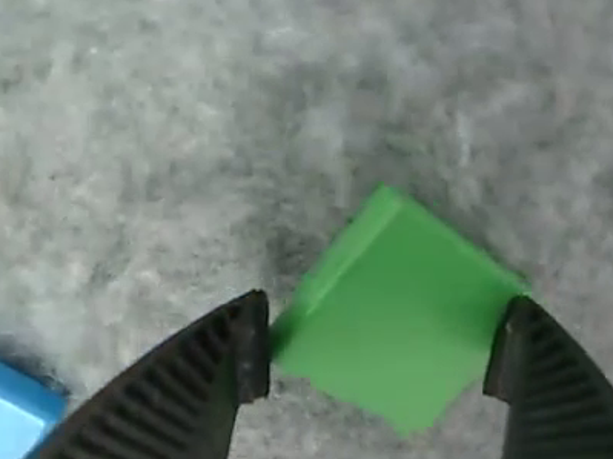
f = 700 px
Pixel [444, 350] has a depth from the camera of 12.5 cm.
The distance from the camera to pixel [88, 68] is 11.6 cm.
As the crow flies, pixel [205, 399] to pixel [2, 22] is 7.0 cm.
Of pixel [14, 419] and pixel [205, 399], the lower depth value goes to pixel [205, 399].
The camera's distance to pixel [146, 168] comes out to 12.2 cm.
The estimated depth of pixel [2, 22] from the camera is 11.4 cm.
Measured point to point, pixel [88, 68] and pixel [146, 168] are 1.9 cm apart.
The vector from pixel [444, 350] to pixel [14, 419] has a length of 8.1 cm.
